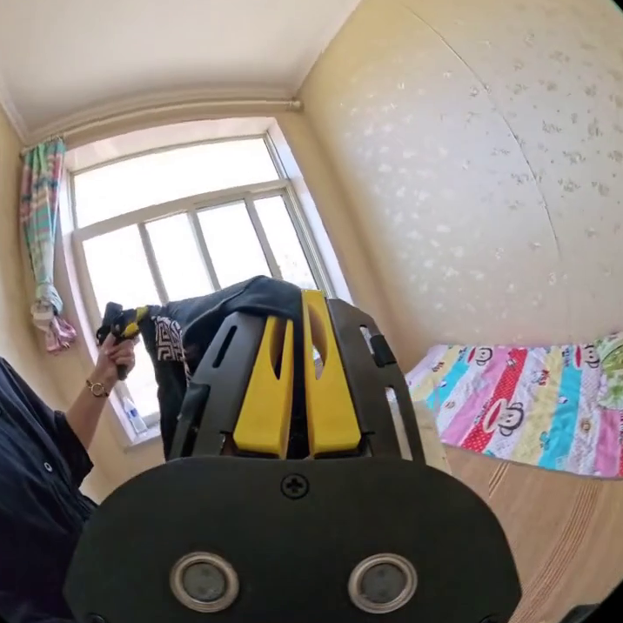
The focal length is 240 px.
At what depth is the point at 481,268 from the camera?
1.48m

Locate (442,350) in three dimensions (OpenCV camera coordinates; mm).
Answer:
(1091, 328, 1878)

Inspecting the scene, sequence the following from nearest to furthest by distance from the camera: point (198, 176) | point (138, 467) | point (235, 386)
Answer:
point (235, 386) < point (138, 467) < point (198, 176)

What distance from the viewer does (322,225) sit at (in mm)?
2171

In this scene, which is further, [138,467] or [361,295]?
[361,295]

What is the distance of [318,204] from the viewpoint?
7.091ft

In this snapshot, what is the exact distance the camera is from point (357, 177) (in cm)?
206.5

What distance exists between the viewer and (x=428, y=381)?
1.58 metres

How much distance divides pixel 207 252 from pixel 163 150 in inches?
45.06

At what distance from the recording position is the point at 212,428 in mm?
61

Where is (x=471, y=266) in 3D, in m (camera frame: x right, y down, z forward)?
(1.154, -0.304, 1.542)

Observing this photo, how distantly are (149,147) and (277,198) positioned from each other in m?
1.35

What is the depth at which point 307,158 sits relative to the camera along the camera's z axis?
7.094ft

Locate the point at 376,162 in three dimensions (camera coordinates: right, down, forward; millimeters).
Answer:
(581, -1268, 1837)

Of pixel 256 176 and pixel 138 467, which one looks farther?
pixel 256 176

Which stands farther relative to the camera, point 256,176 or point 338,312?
point 256,176

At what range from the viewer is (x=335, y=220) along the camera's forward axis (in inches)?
87.71

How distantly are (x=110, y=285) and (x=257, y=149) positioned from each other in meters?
1.98

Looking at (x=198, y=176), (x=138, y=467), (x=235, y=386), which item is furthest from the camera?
(x=198, y=176)

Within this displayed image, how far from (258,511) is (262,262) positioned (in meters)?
2.16

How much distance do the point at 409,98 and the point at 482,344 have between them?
6.362 feet

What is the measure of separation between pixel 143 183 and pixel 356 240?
2.05 m

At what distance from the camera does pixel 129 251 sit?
1.53 m
